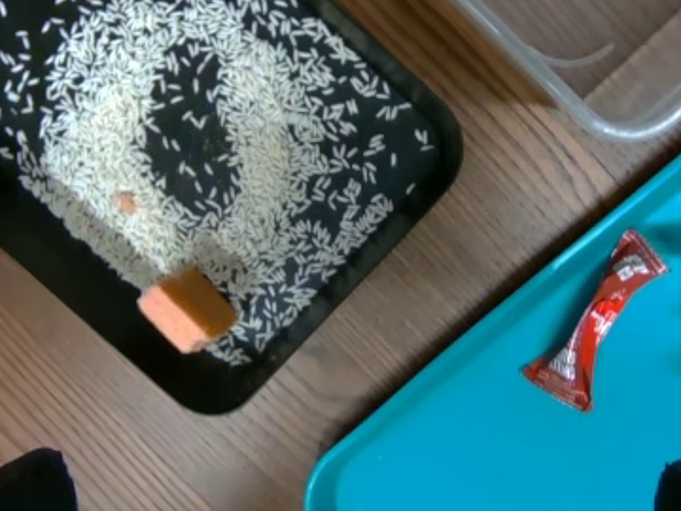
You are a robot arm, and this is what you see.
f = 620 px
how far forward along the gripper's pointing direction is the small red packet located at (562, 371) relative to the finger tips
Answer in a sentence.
Ignoring sideways offset, the small red packet located at (562, 371) is ahead of the fingertips along the approach axis by 0.166 m.
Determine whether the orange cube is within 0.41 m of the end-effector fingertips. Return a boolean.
True
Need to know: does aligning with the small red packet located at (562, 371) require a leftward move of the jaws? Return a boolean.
False
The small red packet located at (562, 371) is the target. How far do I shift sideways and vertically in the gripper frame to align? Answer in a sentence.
To center the small red packet located at (562, 371) on the tool axis, the gripper moves 0.093 m right and 0.099 m down.
